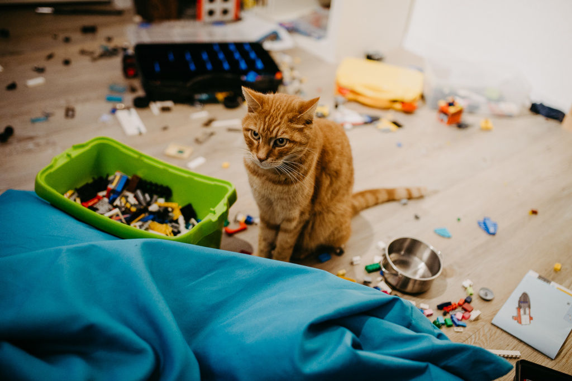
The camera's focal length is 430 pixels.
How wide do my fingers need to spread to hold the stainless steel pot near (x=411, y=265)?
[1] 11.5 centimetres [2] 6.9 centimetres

1

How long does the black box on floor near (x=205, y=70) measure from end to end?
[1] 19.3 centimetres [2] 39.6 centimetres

2

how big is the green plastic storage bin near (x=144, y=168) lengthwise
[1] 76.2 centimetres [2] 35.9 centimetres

2

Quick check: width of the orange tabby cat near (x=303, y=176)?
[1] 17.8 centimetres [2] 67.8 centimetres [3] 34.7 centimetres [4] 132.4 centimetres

1

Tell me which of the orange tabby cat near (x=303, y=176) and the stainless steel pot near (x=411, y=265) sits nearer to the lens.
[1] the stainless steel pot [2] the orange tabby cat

2

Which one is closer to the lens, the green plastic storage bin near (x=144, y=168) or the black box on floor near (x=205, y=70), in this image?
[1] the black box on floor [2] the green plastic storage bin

2

